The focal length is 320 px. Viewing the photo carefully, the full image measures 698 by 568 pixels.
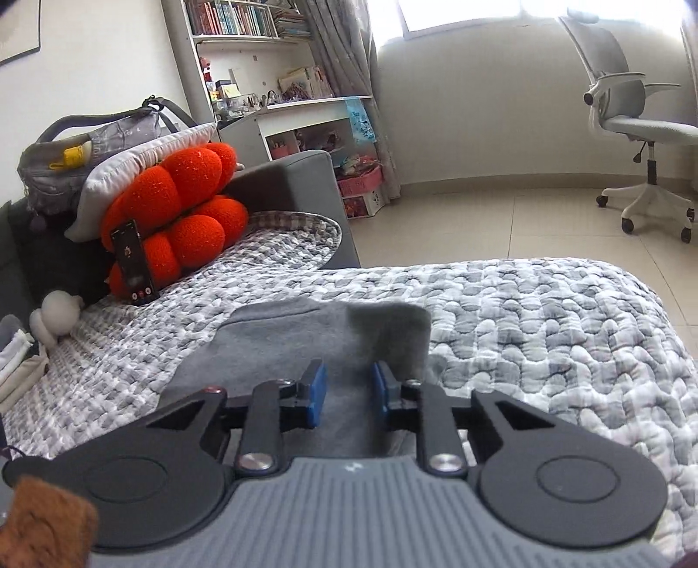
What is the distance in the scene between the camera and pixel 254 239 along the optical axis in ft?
2.10

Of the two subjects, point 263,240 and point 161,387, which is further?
point 263,240

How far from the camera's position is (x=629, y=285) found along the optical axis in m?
0.20

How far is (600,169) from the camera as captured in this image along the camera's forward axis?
4.531ft

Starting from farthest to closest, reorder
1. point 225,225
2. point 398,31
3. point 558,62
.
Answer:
1. point 398,31
2. point 558,62
3. point 225,225

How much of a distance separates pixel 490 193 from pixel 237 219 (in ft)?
5.19

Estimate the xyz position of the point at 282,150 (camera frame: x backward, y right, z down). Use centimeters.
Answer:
(-159.0, -36.8, -73.9)

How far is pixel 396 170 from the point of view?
79.72 inches

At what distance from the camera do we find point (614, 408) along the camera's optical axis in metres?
0.12

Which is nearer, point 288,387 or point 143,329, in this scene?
point 288,387

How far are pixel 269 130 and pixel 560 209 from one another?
4.509 ft

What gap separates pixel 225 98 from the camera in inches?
47.45

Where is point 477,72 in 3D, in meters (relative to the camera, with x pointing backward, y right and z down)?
(-1.464, 0.730, -1.251)

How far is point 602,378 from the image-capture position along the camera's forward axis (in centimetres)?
13.7

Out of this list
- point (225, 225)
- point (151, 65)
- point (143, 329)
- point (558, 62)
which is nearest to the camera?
point (143, 329)

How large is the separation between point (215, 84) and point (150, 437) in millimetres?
1563

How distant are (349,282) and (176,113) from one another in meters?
0.72

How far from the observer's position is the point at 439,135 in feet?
5.85

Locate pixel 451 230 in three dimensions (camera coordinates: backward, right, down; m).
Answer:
(-1.417, 0.459, -0.271)

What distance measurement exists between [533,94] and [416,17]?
833 mm

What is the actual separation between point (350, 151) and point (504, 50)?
1151mm

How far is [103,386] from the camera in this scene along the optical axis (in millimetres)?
265
